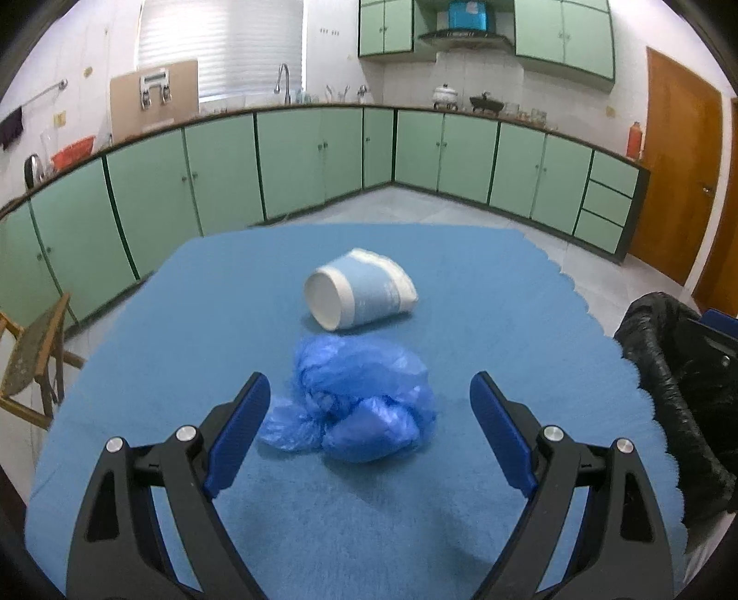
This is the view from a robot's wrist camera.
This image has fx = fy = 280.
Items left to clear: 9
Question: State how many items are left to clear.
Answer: 9 items

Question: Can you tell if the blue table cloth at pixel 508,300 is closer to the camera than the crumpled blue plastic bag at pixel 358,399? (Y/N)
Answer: N.

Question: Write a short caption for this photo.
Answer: A gripper reaches toward a crumpled blue plastic bag and a paper cup on a blue table.

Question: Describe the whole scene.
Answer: A two-fingered black gripper with blue pads is held over a blue-covered table, where a crumpled blue plastic bag lies in front of a blue and white cup tipped on its side. Behind the table, a long counter with light green cabinets runs around the room, with a window and a range hood above it. A black bag-lined bin is on the right, and part of a wooden chair is on the left.

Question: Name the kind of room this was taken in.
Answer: It was taken in a kitchen with green cabinets and a tiled floor.

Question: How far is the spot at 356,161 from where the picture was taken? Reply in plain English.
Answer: In this image, the depth of the spot at 356,161 is roughly 80.5 inches.

